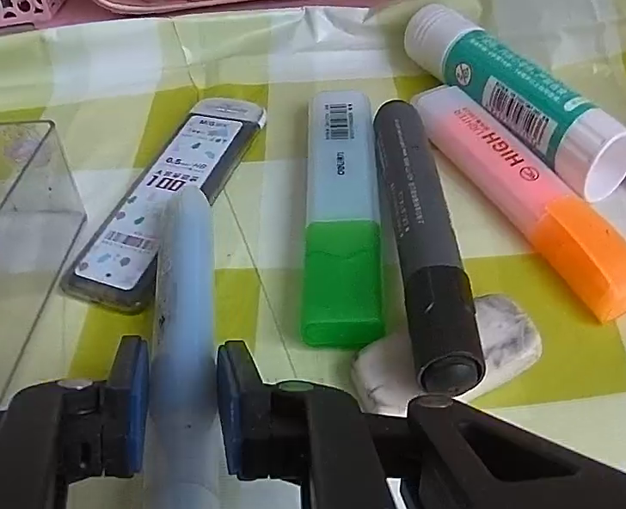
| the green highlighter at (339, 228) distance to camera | 196 mm |
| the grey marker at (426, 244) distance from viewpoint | 173 mm |
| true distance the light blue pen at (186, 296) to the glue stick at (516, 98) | 145 mm |
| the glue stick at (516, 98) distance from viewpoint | 223 mm |
